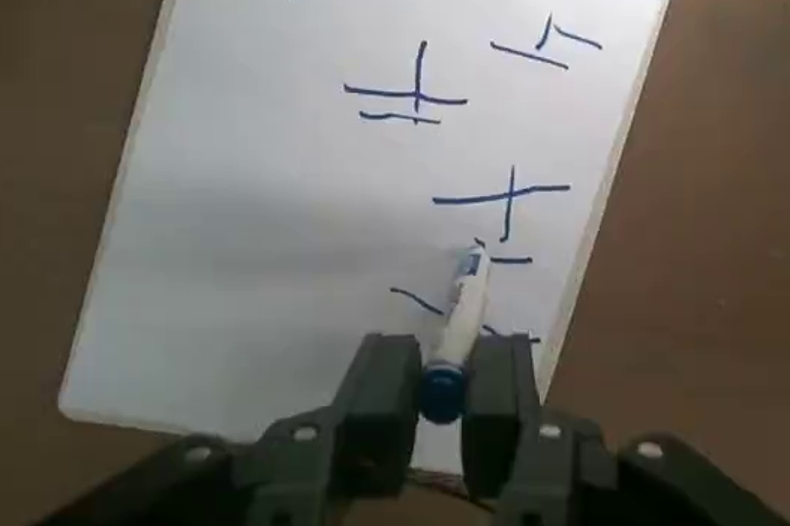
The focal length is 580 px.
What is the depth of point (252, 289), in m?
0.264
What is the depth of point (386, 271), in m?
0.277
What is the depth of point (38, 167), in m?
0.240
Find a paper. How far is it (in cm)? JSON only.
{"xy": [397, 62], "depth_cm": 26.6}
